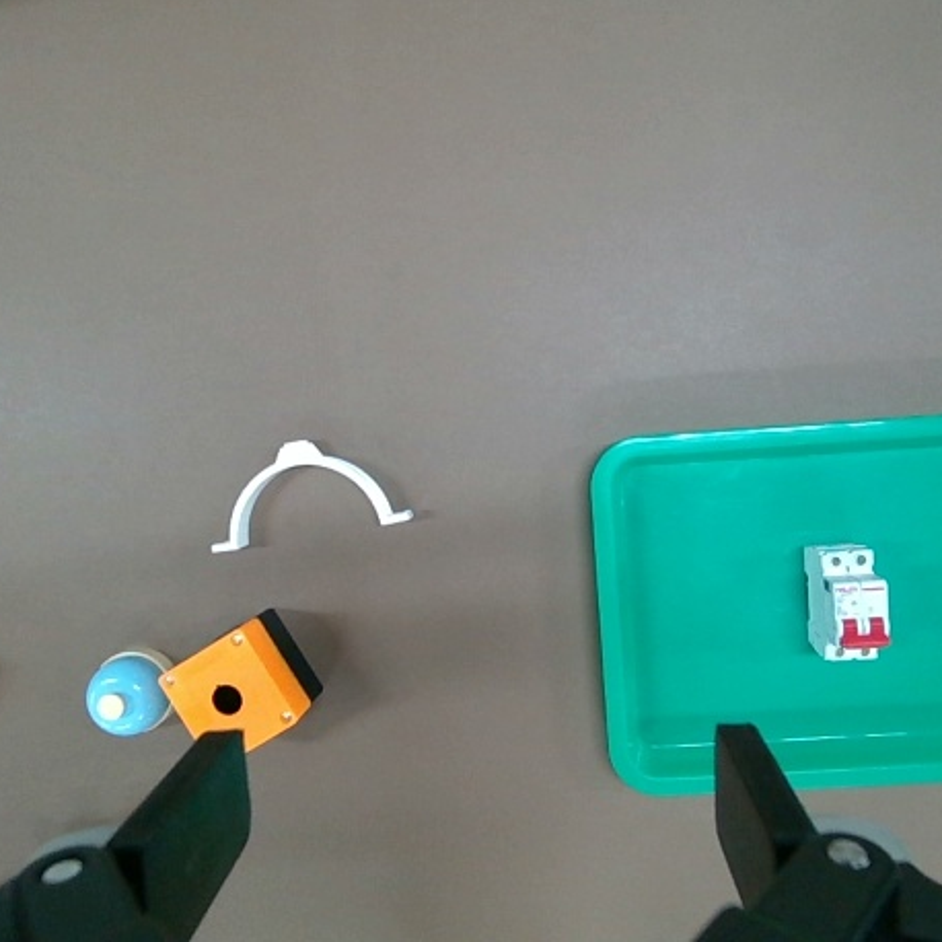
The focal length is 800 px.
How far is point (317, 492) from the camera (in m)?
0.604
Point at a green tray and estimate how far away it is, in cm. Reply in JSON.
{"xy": [704, 519], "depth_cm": 59.1}
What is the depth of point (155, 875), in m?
0.114
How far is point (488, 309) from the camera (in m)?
0.590
